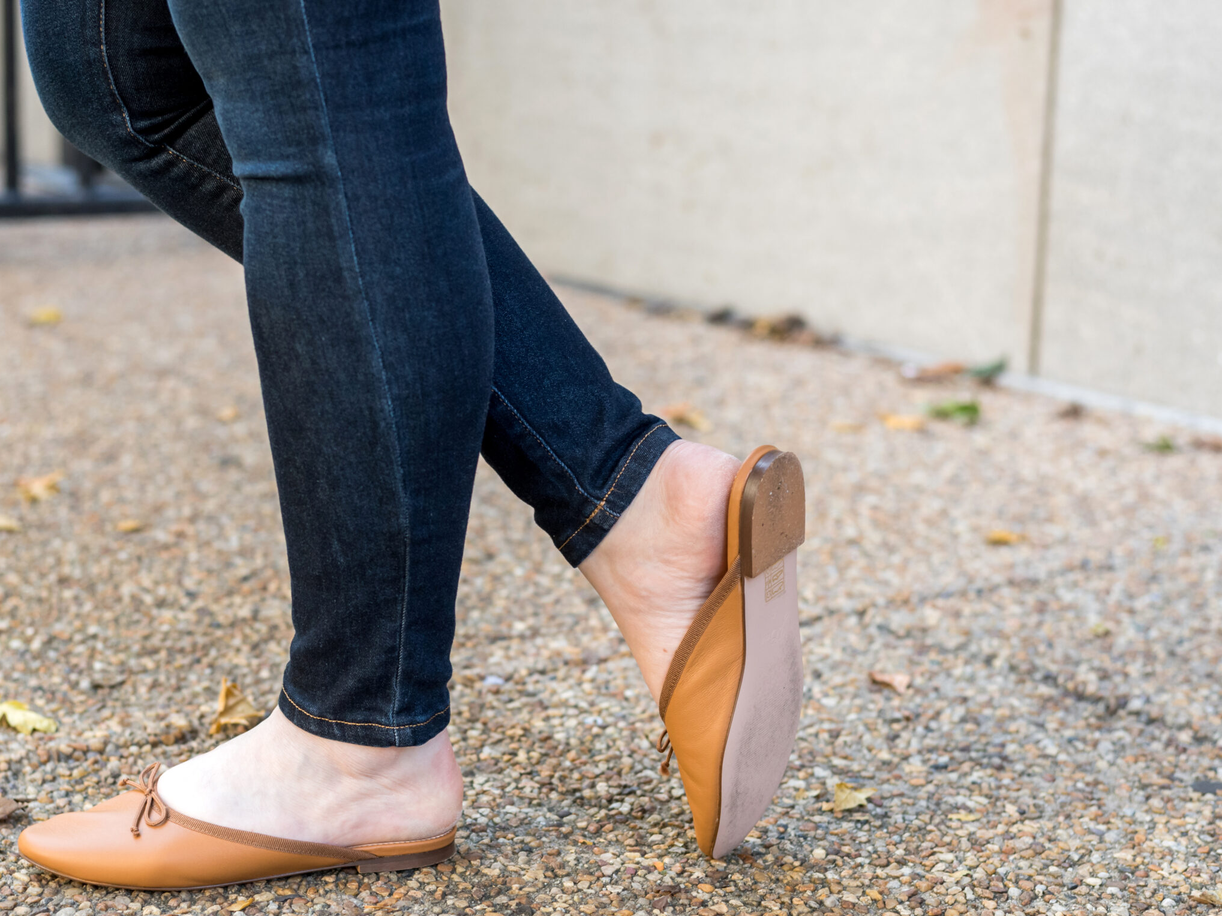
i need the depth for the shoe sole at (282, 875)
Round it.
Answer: 1.3 m
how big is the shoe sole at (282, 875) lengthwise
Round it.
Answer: 0.3 m
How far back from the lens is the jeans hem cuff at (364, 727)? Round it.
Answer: 1.2 m
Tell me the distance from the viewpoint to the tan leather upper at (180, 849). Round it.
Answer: 1.3 m
